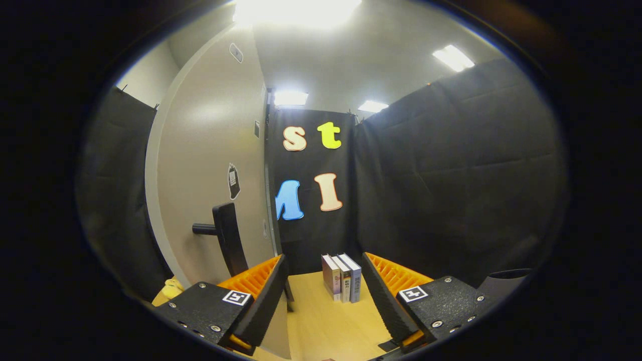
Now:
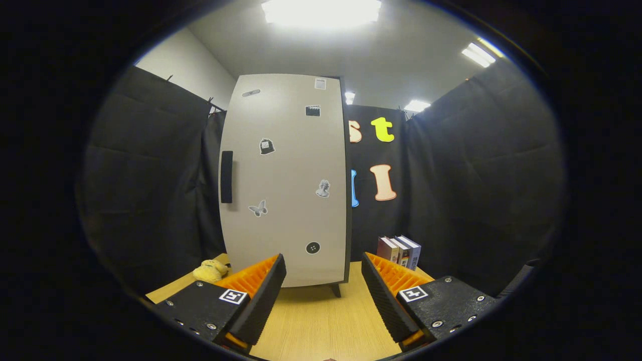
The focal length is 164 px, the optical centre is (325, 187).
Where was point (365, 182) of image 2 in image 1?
[309, 192]
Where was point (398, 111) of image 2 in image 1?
[348, 114]
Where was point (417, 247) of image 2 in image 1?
[357, 269]
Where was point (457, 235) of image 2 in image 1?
[408, 245]
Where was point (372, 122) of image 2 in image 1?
[318, 128]
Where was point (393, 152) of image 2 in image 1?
[339, 159]
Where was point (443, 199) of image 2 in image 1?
[391, 209]
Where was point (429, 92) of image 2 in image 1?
[386, 95]
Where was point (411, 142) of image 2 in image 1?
[359, 148]
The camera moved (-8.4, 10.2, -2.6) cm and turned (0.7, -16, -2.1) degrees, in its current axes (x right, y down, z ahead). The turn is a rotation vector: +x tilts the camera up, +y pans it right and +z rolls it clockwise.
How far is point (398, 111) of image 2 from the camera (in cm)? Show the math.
In image 1: (348, 114)
Lens distortion: too large to triangulate
Estimated depth ≈ 130.8 cm
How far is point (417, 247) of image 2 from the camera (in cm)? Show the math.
In image 1: (357, 269)
Lens distortion: too large to triangulate
Estimated depth ≈ 46.7 cm
